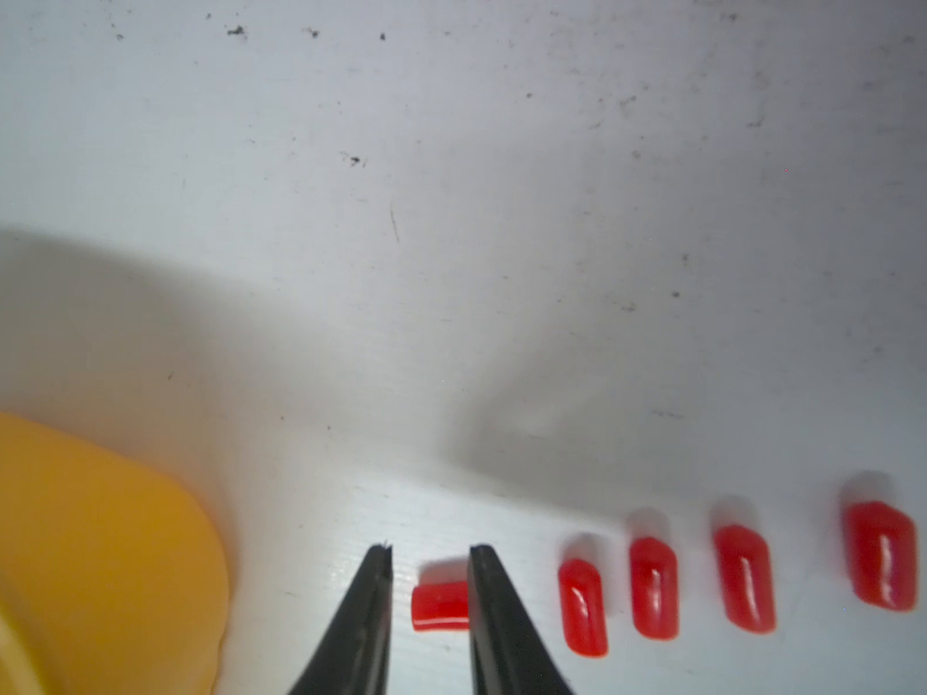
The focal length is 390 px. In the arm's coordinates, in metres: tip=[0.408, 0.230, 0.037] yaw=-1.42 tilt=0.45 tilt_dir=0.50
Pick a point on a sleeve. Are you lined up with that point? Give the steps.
Sleeve: pixel (441, 604)
Going straight down, the gripper lands at: (438, 514)
Offset right in the image ≈ 0.002 m
Offset up in the image ≈ -0.026 m
Image right, in the arm's axes = (cos(yaw), sin(yaw)) = (cos(-1.42), sin(-1.42)) = (0.150, -0.989)
Image up, in the arm's axes = (-sin(yaw), cos(yaw)) = (0.989, 0.150)
Move = offset right × image right + offset up × image up = 0.002 × (0.150, -0.989) + (-0.026) × (0.989, 0.150) = (-0.025, -0.006) m
Target = tip + move = (0.408, 0.230) + (-0.025, -0.006) = (0.383, 0.224) m
Length of the move = √((-0.025)² + (-0.006)²) = 0.026 m
Lined up (within 0.02 m)? 0.026 ≥ 0.02, so no
